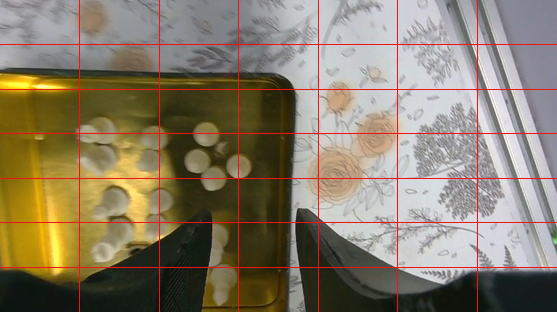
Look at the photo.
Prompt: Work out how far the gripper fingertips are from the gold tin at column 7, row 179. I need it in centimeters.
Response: About 15.4 cm

